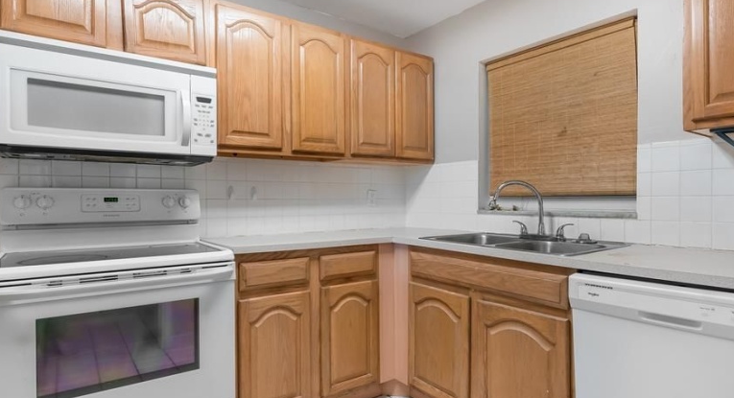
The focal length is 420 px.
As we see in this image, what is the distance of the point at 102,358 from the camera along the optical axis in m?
1.51

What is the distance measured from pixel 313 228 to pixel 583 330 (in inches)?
66.0

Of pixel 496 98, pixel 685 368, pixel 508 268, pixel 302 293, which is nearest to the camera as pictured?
pixel 685 368

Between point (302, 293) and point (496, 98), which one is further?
point (496, 98)

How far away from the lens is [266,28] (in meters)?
2.14

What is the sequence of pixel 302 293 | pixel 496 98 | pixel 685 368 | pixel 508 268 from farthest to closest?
pixel 496 98
pixel 302 293
pixel 508 268
pixel 685 368

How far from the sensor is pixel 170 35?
1.89 m

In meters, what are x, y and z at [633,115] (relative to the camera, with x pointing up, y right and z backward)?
(0.38, 1.23, -1.84)

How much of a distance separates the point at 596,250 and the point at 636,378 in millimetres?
510

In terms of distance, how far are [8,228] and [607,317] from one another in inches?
91.1

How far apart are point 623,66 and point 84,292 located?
2.37m

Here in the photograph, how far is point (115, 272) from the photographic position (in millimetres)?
1486

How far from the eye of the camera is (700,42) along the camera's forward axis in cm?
130

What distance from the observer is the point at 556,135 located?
2169 millimetres

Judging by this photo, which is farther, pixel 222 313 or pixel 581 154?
pixel 581 154

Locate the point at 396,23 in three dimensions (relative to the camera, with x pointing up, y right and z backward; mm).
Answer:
(1192, 208, -2823)

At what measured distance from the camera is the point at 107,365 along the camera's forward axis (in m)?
1.52

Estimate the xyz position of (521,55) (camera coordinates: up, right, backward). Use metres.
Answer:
(0.82, 0.88, -2.32)

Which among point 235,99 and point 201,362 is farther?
point 235,99

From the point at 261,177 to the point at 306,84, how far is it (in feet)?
1.98

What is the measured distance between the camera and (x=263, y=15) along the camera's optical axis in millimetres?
2130

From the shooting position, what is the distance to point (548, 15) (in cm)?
213

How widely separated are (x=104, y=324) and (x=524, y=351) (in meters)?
1.55
